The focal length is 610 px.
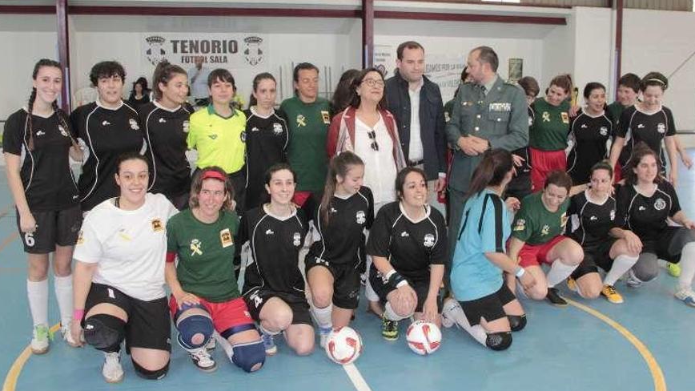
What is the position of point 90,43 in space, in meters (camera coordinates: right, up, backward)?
(-6.09, 3.60, -14.51)

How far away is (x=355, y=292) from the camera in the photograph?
4.14 meters

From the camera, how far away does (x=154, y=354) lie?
3.50 meters

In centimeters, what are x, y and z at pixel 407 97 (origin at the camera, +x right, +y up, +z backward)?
(46, 76, -473)

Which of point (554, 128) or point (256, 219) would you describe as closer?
point (256, 219)

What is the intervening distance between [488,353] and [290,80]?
493 inches

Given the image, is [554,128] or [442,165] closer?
[442,165]

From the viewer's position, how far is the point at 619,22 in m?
16.6

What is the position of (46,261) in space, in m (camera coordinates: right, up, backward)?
(-1.93, -0.42, -3.92)

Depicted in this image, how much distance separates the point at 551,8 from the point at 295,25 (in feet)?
22.6

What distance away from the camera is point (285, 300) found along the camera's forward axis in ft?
12.9

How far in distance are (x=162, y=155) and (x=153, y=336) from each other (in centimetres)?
134

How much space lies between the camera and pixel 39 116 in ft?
12.3

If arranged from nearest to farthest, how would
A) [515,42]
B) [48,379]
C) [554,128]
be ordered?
[48,379], [554,128], [515,42]

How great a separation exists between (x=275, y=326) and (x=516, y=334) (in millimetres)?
1630

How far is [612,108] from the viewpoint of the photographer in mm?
6294

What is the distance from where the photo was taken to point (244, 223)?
3927 mm

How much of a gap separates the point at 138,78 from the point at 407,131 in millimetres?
11466

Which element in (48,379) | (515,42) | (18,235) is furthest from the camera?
(515,42)

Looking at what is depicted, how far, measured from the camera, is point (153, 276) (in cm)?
366

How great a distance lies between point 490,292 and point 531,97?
2.82 m

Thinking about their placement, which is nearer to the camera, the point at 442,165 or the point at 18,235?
the point at 442,165

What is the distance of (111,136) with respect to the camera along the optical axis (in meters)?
4.01
